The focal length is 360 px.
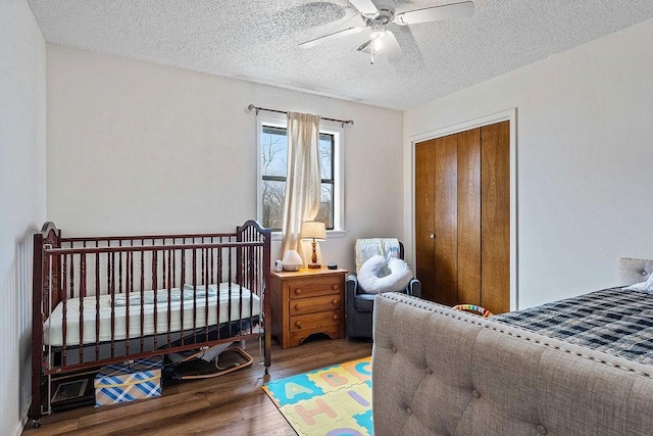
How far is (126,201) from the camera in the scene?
2959 mm

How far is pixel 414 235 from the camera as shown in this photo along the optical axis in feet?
14.1

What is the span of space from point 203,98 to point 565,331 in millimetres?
3136

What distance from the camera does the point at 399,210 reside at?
14.5 feet

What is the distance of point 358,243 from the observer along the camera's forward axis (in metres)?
3.91

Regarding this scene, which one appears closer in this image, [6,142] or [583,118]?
[6,142]

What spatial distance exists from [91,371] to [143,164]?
1.60m

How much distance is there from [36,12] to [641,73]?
3.95m

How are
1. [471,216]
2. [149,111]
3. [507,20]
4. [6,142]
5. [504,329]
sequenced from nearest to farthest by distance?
1. [504,329]
2. [6,142]
3. [507,20]
4. [149,111]
5. [471,216]

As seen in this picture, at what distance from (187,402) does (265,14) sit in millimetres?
2460

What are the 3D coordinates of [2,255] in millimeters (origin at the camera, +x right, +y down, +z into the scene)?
(-1525, 178, 1716)

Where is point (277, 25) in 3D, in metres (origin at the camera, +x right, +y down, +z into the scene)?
(-0.33, -1.29, 2.43)

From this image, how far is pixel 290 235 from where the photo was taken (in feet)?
11.8

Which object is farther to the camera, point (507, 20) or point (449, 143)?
point (449, 143)

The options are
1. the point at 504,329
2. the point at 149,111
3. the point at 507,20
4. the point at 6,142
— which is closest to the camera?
the point at 504,329

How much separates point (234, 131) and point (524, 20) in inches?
95.9

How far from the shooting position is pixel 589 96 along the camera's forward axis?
2.71 meters

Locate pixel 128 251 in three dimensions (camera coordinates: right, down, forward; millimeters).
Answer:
(-1242, 211, 2281)

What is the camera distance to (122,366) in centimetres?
241

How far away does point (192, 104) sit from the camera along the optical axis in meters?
3.22

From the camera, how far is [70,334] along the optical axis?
2.14m

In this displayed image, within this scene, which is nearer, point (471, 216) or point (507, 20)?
point (507, 20)

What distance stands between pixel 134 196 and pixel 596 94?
3640 mm
